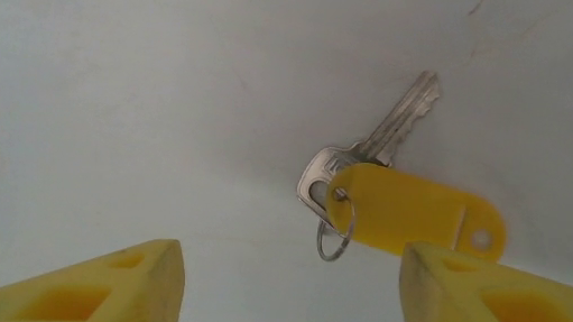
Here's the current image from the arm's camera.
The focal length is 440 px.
the yellow tag near 401,209 left-right relation to gripper ... Right
the key near 379,148 left-right relation to gripper ... Right
approach-axis distance from the gripper tips to the key near 379,148 ... 40 mm
sensor-to-yellow tag near 401,209 distance ... 122 mm
